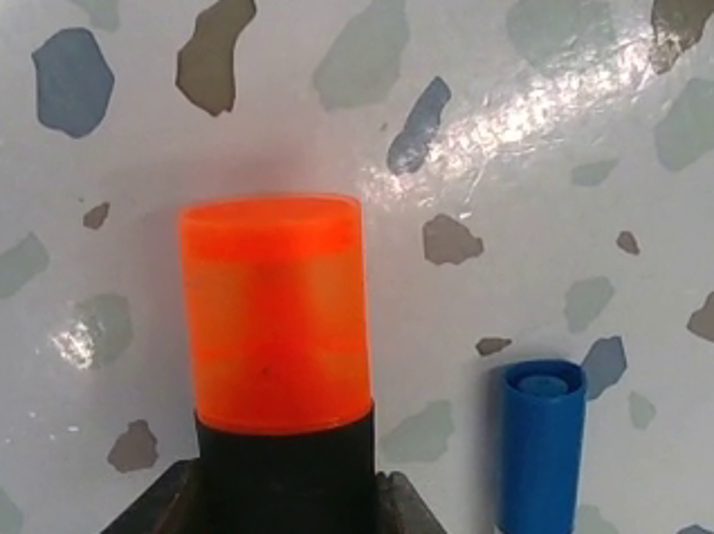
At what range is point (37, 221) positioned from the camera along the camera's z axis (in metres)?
0.139

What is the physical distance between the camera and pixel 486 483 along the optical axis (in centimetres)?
16.8

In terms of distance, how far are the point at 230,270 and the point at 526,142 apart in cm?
5.6

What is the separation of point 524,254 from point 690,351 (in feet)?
0.131

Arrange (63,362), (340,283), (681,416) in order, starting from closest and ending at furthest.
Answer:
(340,283), (63,362), (681,416)

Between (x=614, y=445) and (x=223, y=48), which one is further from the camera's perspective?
(x=614, y=445)

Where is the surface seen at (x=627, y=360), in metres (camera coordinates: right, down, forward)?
(0.050, 0.017, 0.163)

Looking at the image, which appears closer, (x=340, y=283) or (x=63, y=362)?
(x=340, y=283)

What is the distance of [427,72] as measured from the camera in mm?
140

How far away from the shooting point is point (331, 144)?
0.142 meters

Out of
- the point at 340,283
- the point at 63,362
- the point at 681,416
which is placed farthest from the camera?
the point at 681,416

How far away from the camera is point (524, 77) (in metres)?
0.142

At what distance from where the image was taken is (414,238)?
149mm

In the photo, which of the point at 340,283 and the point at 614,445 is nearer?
the point at 340,283

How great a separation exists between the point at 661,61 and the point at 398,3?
0.145 feet

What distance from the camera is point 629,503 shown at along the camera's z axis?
0.175 metres

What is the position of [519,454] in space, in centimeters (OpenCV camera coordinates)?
(2.9, 3.3, 15.3)

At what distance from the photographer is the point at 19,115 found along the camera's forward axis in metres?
0.133

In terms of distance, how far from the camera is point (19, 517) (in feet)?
0.511

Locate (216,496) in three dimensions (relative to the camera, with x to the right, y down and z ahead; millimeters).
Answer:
(-22, 36, 133)

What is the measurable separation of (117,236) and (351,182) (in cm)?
3.9

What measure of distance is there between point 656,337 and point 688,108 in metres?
0.042

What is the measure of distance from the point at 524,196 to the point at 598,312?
0.027m
